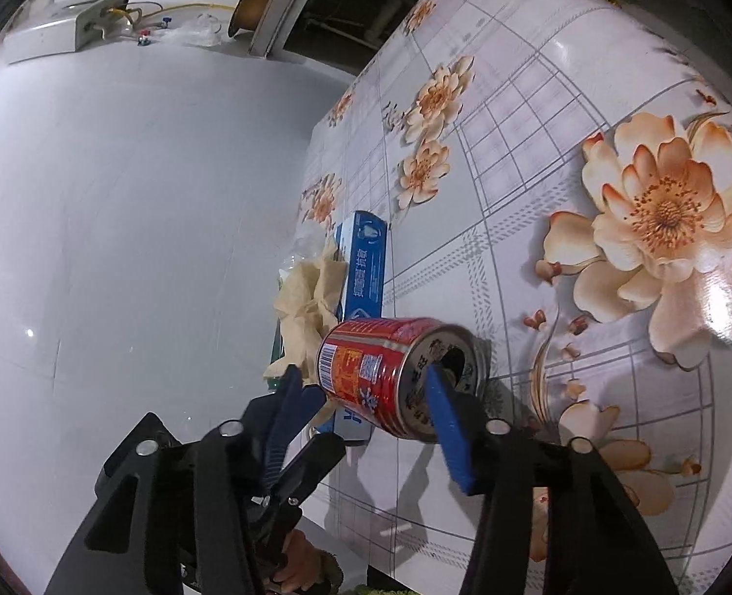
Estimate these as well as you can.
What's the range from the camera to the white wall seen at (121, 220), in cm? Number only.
40.3
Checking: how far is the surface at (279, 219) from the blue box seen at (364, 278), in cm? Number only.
40.0
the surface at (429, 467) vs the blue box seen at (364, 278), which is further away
blue box seen at (364, 278)
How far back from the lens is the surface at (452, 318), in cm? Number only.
18.1
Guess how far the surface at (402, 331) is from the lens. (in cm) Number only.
13.6
